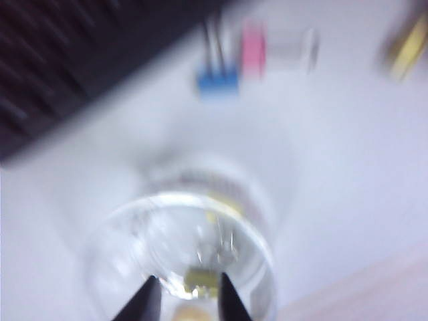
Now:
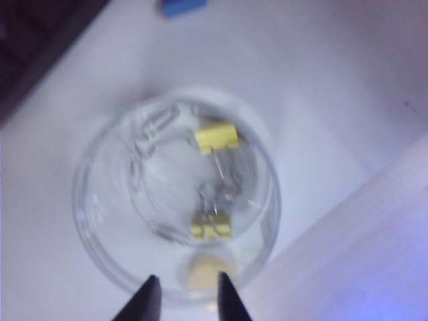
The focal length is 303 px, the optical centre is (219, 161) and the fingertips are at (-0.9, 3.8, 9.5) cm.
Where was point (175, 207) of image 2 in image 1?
[171, 259]
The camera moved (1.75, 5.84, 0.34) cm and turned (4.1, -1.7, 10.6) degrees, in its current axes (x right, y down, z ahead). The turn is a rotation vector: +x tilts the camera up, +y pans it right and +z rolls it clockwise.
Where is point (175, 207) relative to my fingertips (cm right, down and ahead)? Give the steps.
Match in image 1: (171, 259)
Lens distortion: small
Corrected for the turn = (171, 259) rotated by (-4.1, 1.7, -10.6) degrees = (200, 290)
Parallax in y = 290 - 207 = 83 px
Pixels from centre = 290 - 161 = 129 px
Depth = (focal length * move down - pixels from centre * move ahead) / parallax = (303 * 5.84 - 129 * 0.34) / 83 = (1769.52 - 43.86) / 83 = 1725.66 / 83 = 20.8 cm
Right of the camera = (x - centre x) * depth / focal length = (175 - 219) * 20.8 / 303 = -3.0 cm
Down from the camera = (y - centre y) * depth / focal length = (207 - 161) * 20.8 / 303 = 3.2 cm
Offset = (right, down, depth) - fingertips = (-3.0, 3.2, 20.8) - (-0.9, 3.8, 9.5) = (-2.1, -0.6, 11.3) cm
Is that point where the fingertips would close? no
